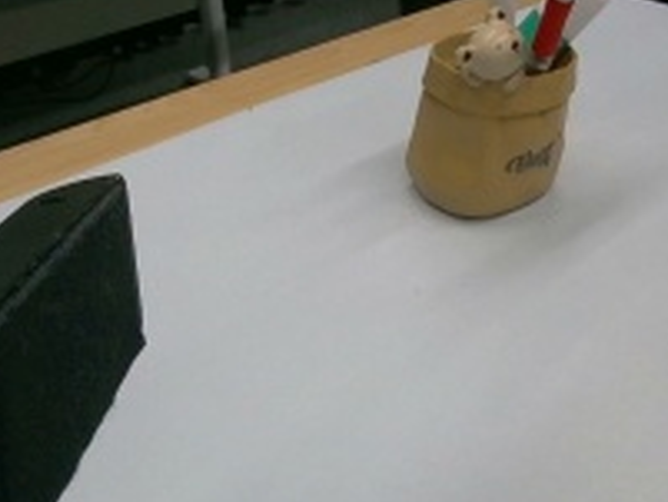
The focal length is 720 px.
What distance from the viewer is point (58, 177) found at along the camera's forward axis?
1.512 ft

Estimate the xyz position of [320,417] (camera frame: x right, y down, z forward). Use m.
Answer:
(-0.005, 0.064, 0.279)

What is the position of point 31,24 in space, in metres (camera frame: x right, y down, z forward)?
(-0.698, -0.523, 1.691)

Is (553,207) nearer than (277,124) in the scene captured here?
Yes

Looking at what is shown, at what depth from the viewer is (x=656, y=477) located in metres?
0.25

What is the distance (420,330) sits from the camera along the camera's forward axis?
316 millimetres

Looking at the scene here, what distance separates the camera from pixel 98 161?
478 mm

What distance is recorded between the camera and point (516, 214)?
38.4 centimetres

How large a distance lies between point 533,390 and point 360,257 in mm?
113

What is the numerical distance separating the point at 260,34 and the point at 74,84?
63.6 centimetres

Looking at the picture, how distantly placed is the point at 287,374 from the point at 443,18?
18.86 inches

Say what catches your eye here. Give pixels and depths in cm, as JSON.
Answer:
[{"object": "holder", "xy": [490, 131], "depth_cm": 34.9}]

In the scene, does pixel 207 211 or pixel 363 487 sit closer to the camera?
pixel 363 487

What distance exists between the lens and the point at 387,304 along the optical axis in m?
0.33

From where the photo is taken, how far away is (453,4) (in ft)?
2.33

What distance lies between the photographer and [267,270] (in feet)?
1.17

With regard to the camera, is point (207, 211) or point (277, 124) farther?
point (277, 124)

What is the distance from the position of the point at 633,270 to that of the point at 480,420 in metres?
0.12
